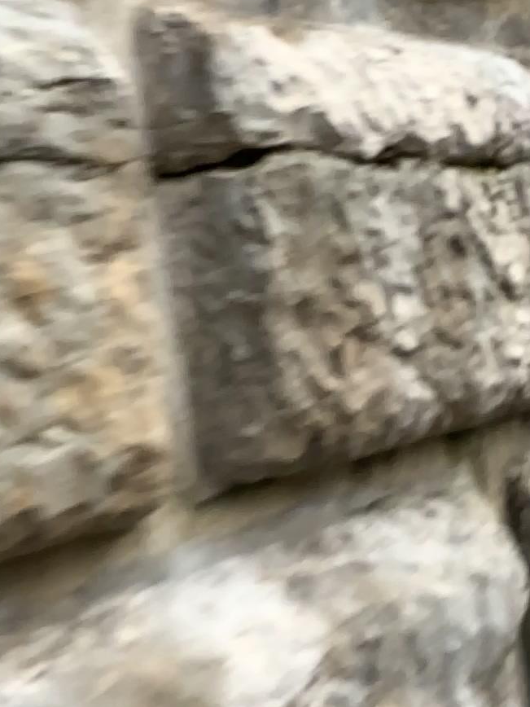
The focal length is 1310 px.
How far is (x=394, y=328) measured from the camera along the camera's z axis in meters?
1.06

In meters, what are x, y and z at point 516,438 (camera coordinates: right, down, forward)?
(0.25, 0.09, 1.31)

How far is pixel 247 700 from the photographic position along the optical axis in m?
0.90

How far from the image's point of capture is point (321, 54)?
40.9 inches

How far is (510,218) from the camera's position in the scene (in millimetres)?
1192

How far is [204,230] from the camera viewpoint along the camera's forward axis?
0.95m

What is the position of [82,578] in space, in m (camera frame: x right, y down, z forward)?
(-0.12, 0.15, 0.89)

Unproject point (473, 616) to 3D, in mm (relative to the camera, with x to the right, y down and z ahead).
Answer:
(180, 226, 1128)

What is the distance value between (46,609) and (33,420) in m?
0.15

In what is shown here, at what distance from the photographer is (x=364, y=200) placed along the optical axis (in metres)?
1.03

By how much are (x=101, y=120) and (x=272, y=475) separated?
1.04 ft

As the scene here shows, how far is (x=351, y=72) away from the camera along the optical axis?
3.43 ft

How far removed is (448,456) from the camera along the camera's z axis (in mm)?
1231

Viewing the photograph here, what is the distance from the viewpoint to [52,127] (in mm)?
802
